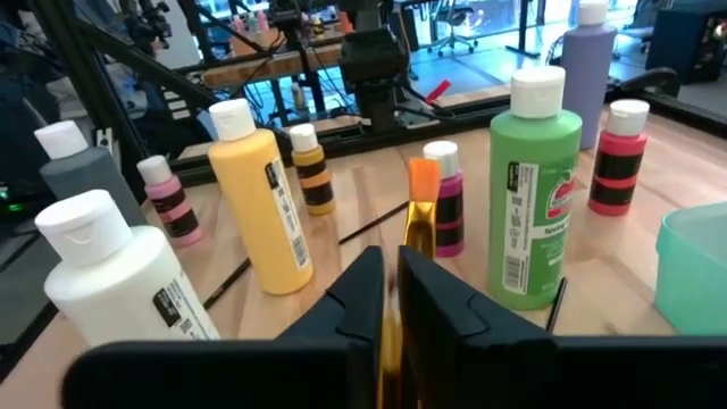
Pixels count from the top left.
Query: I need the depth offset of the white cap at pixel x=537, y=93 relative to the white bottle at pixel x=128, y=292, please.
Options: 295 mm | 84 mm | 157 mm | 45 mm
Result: 45 mm
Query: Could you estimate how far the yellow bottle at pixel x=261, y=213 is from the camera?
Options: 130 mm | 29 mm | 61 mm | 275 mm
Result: 275 mm
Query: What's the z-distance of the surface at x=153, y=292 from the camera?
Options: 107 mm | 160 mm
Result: 160 mm
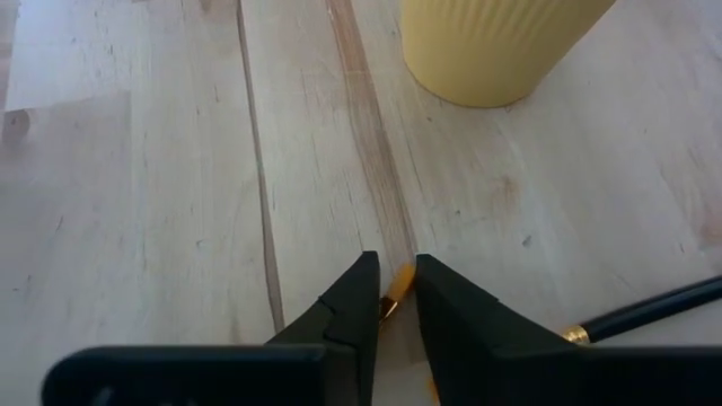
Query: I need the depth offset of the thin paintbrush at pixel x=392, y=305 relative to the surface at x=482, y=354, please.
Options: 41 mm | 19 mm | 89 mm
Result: 41 mm
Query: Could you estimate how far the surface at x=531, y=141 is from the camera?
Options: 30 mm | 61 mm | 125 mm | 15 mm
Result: 125 mm
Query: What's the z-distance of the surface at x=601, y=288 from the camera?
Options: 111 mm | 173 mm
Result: 111 mm
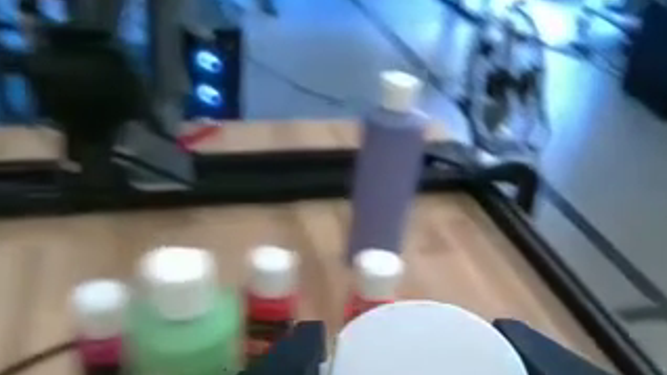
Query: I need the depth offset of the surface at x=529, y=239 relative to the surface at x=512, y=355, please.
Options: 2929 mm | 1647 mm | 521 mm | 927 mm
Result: 521 mm
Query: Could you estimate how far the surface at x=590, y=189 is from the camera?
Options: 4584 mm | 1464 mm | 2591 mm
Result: 2591 mm
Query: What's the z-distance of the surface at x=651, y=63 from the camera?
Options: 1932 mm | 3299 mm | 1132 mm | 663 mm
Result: 3299 mm
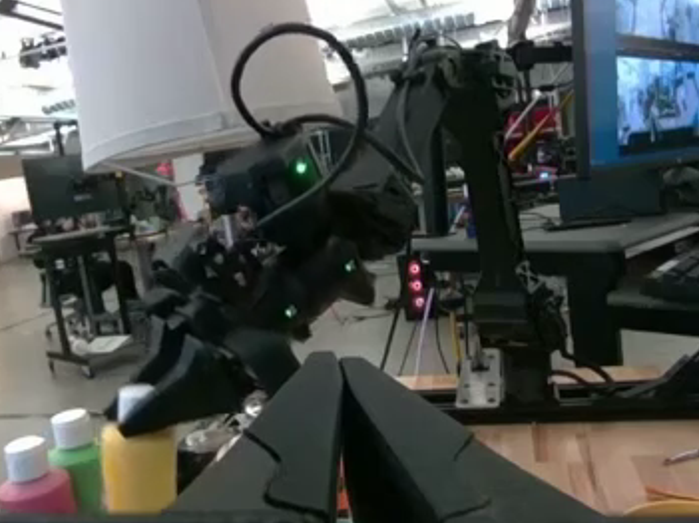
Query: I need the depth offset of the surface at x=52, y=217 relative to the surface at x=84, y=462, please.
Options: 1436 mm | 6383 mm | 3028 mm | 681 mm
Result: 3028 mm
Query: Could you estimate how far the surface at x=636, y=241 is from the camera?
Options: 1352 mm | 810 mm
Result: 810 mm
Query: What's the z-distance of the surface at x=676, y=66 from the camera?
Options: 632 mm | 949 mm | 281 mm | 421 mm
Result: 949 mm
